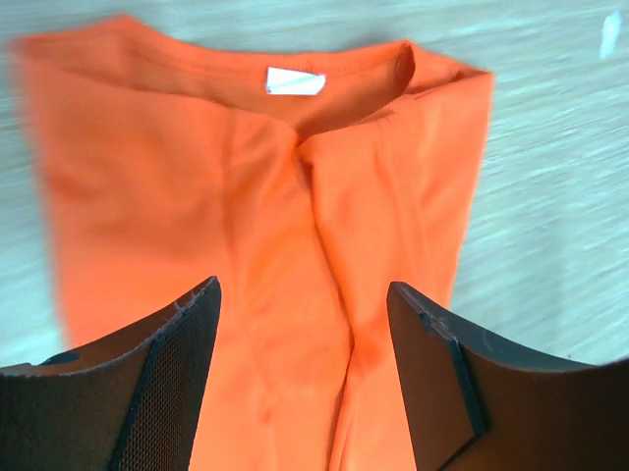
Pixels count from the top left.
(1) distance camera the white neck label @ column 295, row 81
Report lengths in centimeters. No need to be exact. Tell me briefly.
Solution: From the lens, the white neck label @ column 295, row 81 is about 20 centimeters away.
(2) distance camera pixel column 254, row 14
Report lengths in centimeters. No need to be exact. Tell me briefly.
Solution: From the lens, pixel column 254, row 14 is about 19 centimeters away.
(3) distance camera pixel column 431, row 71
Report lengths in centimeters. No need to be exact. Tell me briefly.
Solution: From the lens, pixel column 431, row 71 is about 22 centimeters away.
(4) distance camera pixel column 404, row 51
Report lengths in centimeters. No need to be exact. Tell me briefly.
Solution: From the lens, pixel column 404, row 51 is about 22 centimeters away.
